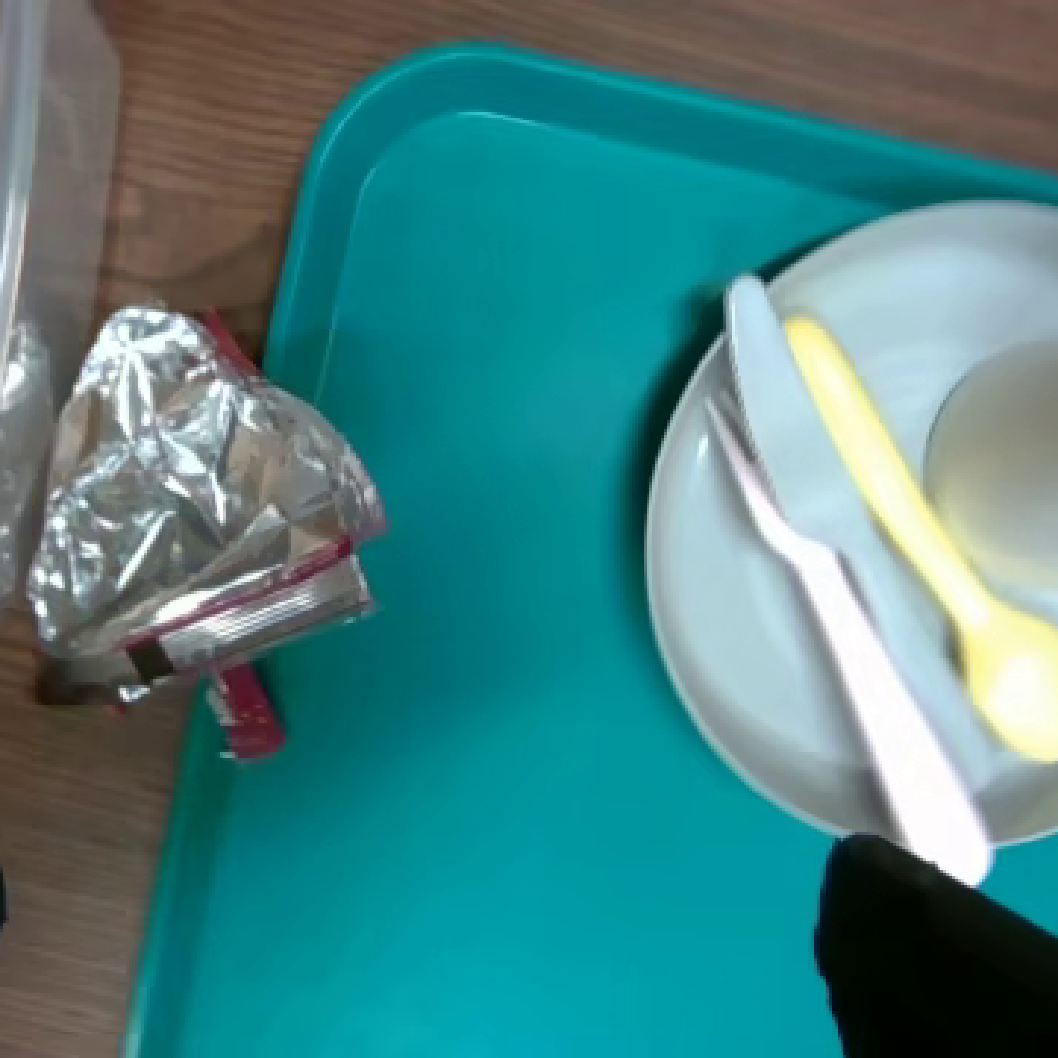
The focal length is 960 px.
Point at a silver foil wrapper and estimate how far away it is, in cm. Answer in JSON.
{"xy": [216, 504], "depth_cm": 25.5}
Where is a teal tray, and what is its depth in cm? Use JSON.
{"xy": [489, 880], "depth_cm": 30.3}
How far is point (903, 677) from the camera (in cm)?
27.7
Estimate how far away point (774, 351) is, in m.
0.257
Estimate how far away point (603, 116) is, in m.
0.269
